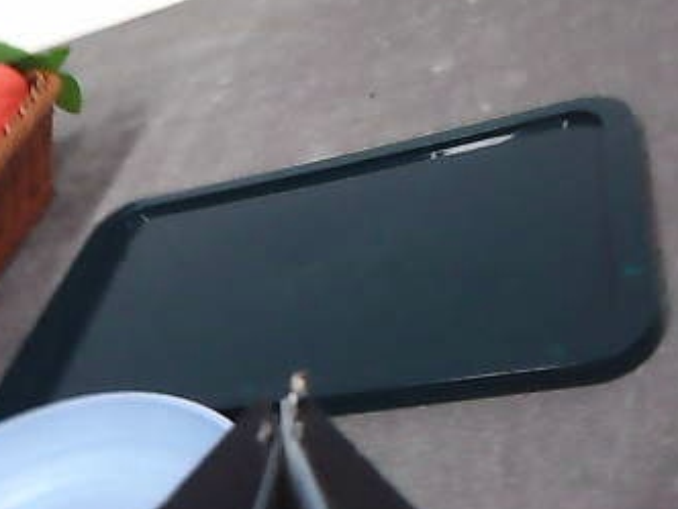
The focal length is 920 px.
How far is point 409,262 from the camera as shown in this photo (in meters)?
0.36

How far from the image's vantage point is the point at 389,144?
45.0 cm

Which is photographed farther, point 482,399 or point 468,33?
point 468,33

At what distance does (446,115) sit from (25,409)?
23.7 centimetres

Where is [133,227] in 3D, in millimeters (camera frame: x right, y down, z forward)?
(-107, -14, 473)

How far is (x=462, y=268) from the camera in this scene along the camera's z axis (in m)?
0.35

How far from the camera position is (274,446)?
4.40 inches

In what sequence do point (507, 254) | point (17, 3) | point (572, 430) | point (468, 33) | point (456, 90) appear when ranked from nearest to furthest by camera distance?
point (572, 430) < point (507, 254) < point (456, 90) < point (468, 33) < point (17, 3)

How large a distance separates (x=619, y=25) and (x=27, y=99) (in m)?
0.31

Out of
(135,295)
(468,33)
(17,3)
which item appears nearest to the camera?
(135,295)

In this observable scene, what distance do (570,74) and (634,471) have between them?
9.19 inches

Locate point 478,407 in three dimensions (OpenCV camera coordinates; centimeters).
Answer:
(4.4, 4.8, 29.4)

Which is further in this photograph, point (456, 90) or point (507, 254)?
point (456, 90)

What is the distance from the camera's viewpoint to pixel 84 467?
329mm

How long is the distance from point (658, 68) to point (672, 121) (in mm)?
46

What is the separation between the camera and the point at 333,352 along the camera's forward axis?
336mm

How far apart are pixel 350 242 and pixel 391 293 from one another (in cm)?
4.6

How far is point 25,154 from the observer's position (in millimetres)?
492

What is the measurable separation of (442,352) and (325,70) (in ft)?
0.91

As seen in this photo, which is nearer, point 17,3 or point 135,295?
point 135,295

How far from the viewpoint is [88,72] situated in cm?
71.5

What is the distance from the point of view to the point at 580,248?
1.094ft

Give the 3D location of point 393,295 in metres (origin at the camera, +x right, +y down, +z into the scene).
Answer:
(0.020, 0.015, 0.350)
